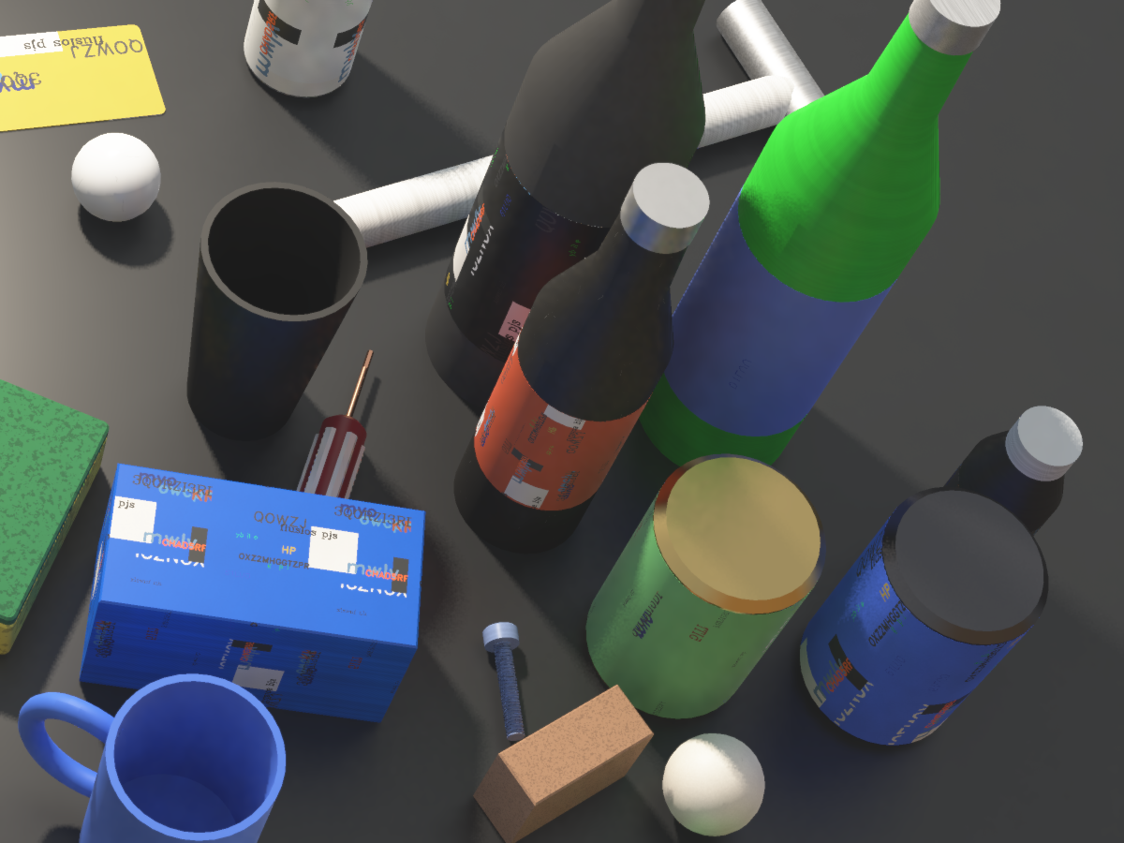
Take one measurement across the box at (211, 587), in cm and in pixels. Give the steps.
Real size ≈ 12.8 cm
Edges: (95, 571), (418, 617)
Size in the image = sqrt((418 - 95)^2 + (617 - 571)^2) = 326 px
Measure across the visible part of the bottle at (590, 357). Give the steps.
Real size ≈ 5.9 cm
Edges: (524, 324), (654, 389)
Size in the image = sqrt((654 - 524)^2 + (389 - 324)^2) = 145 px
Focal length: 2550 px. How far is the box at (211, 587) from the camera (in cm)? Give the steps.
Depth = focal length * real size / size in the image = 2550 * 12.8 / 326 = 100.1 cm
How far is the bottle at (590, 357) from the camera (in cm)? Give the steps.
Depth = focal length * real size / size in the image = 2550 * 5.9 / 145 = 103.8 cm
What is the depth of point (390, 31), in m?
1.266
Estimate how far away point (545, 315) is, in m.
1.017
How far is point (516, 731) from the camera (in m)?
1.072
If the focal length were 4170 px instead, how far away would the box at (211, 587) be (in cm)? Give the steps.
Depth = focal length * real size / size in the image = 4170 * 12.8 / 326 = 163.7 cm
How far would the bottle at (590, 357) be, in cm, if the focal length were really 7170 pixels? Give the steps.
Depth = focal length * real size / size in the image = 7170 * 5.9 / 145 = 291.7 cm
